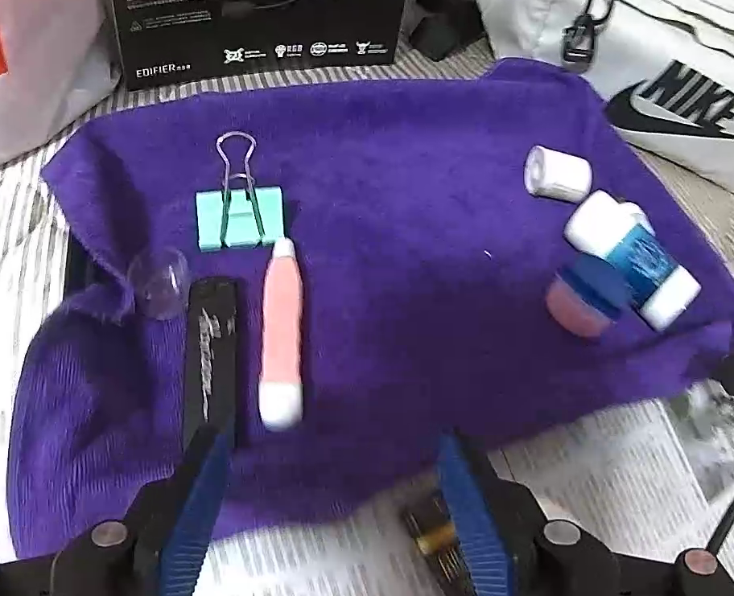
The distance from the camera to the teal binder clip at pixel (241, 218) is 0.229 meters.
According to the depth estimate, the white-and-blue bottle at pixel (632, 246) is 0.229 meters from the camera.
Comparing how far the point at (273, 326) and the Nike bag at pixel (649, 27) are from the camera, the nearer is the point at (273, 326).
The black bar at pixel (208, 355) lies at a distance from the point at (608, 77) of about 0.326 meters.
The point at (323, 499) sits 0.165 meters from the camera.
